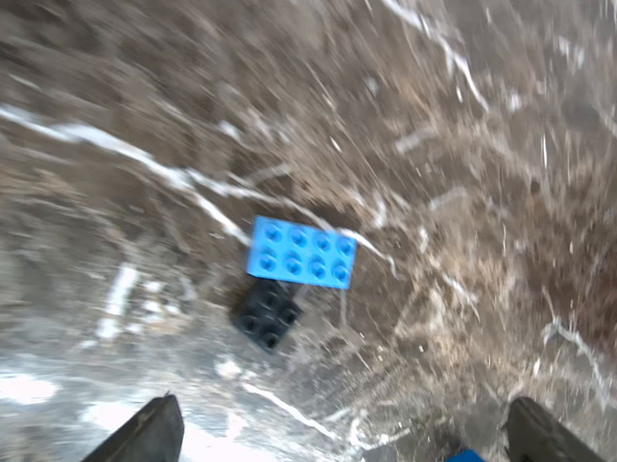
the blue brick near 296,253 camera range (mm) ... 202
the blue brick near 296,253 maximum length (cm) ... 6.5
